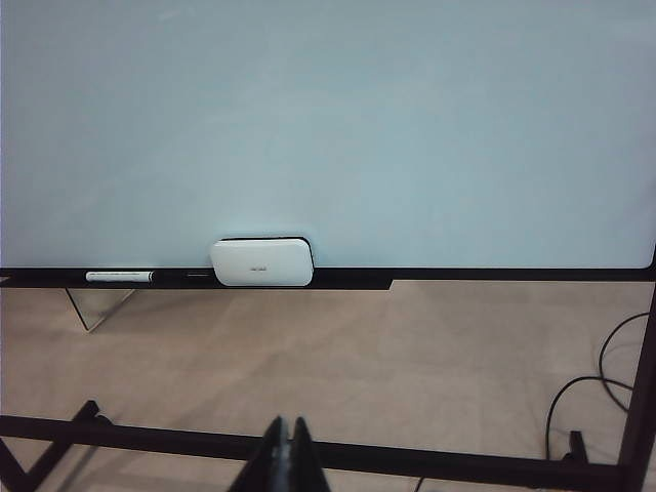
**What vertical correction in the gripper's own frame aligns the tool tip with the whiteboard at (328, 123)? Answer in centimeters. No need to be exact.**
down by 7

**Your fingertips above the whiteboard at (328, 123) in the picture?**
no

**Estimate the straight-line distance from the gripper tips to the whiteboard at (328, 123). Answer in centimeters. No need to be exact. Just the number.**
43

